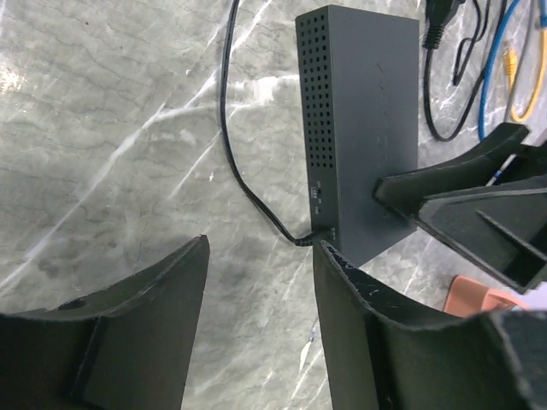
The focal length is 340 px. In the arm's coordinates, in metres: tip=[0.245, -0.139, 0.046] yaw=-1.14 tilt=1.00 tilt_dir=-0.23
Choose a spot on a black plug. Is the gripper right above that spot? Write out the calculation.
Black plug: pixel (438, 23)
Going straight down, the gripper lands at: (213, 232)
Offset right in the picture: about 0.212 m
Offset up in the picture: about 0.153 m
Picture right, in the arm's axes = (cos(yaw), sin(yaw)) = (cos(-1.14), sin(-1.14)) = (0.418, -0.909)
Picture up, in the arm's axes = (-sin(yaw), cos(yaw)) = (0.909, 0.418)
Move = offset right * picture right + offset up * picture up = 0.212 * (0.418, -0.909) + 0.153 * (0.909, 0.418) = (0.228, -0.129) m
Goal = tip + move = (0.245, -0.139) + (0.228, -0.129) = (0.473, -0.268) m
Distance to move = sqrt(0.228^2 + (-0.129)^2) = 0.262 m
Lined up (within 0.02 m)? 0.262 >= 0.02, so no
